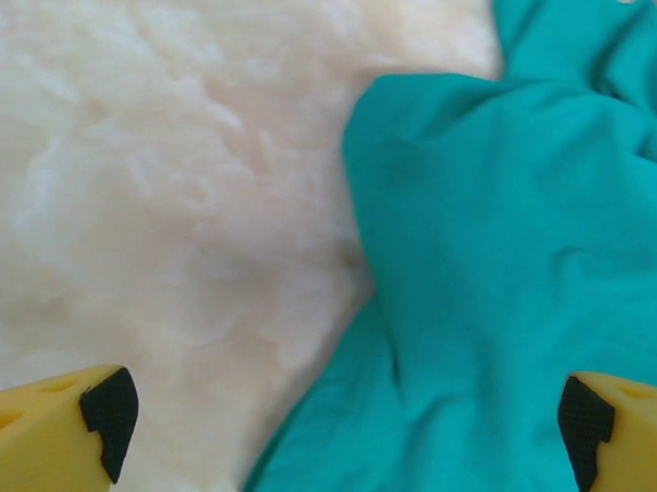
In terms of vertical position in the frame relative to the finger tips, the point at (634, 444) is further down.
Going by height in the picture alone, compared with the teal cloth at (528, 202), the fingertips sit lower.
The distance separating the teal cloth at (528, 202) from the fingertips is 16.0 cm.
